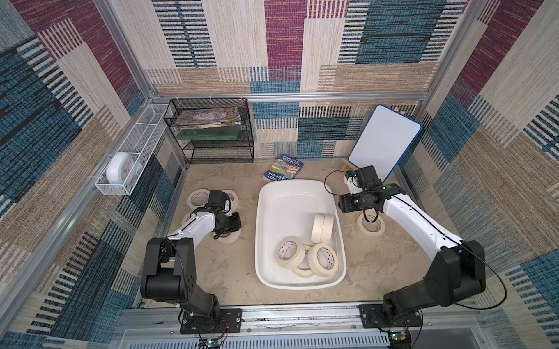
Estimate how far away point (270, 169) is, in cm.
115.0
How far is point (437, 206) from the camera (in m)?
0.964
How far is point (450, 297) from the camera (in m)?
0.433
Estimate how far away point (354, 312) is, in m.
0.771
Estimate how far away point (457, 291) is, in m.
0.437
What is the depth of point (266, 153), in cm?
124.2
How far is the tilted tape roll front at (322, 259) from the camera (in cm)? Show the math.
Actual size ~ 12.1 cm
Edge pixels: (322, 242), (322, 276)
Apparent size = 276 - 242 = 34 px
Focal length ~ 220 px
Distance from the camera = focal length * actual size / apparent size = 220 * 12.1 / 34 = 78.3 cm
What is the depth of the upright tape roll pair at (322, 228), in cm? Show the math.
Actual size ~ 11.2 cm
Edge pixels: (319, 242), (324, 214)
Apparent size = sqrt((324 - 319)**2 + (242 - 214)**2) = 28 px
Distance from the camera = focal length * actual size / apparent size = 220 * 11.2 / 28 = 88.0 cm
